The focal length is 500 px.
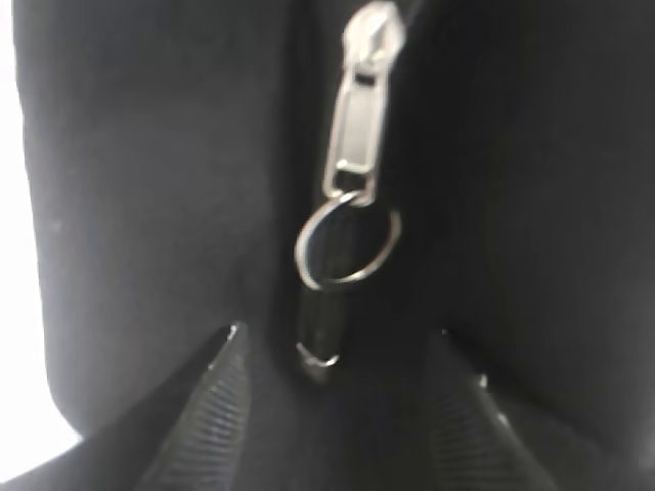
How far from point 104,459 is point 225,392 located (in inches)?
1.21

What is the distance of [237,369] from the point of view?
4.15 inches

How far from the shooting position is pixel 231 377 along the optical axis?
100 mm

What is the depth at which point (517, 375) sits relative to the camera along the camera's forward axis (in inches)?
3.74

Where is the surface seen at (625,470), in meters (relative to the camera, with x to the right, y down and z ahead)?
(0.038, 0.031, 0.066)

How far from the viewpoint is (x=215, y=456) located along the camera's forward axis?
3.61 inches

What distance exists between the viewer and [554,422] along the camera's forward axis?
78 millimetres

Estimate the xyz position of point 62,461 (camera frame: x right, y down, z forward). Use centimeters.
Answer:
(-3.6, 3.1, 6.8)

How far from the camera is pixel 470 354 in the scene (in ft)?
0.327

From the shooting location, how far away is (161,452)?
6.9 centimetres

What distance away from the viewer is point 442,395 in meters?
0.103

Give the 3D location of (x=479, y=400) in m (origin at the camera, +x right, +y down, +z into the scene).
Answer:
(0.025, 0.028, 0.085)

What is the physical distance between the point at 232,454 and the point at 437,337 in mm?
49

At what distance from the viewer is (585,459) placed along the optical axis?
68 mm
